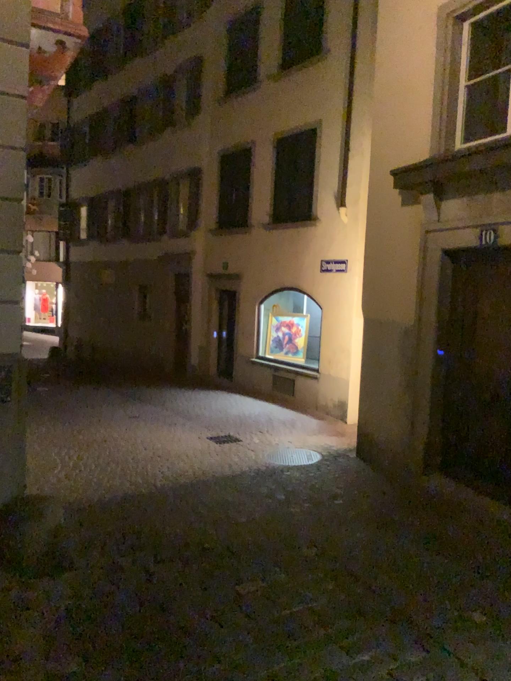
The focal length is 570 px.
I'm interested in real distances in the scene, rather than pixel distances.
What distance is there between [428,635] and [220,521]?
6.39ft

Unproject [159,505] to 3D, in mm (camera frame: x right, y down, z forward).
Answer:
(-801, 1457, 4809)

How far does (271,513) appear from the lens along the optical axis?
4680mm

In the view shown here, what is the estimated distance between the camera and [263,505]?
4859 millimetres

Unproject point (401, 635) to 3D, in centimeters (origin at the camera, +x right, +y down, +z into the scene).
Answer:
(76, 156, 293)

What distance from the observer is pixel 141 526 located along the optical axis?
437 cm

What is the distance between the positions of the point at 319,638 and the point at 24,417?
220 cm

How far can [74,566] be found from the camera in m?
3.64

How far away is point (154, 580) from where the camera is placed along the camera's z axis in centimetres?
350

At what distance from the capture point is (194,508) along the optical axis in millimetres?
4777

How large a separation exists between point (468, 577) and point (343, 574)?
0.80m

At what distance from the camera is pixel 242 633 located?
2904 mm

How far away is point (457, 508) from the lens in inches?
190

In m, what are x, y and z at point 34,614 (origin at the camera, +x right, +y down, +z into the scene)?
(-1.17, 1.49, 3.02)

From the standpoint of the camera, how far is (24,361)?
145 inches
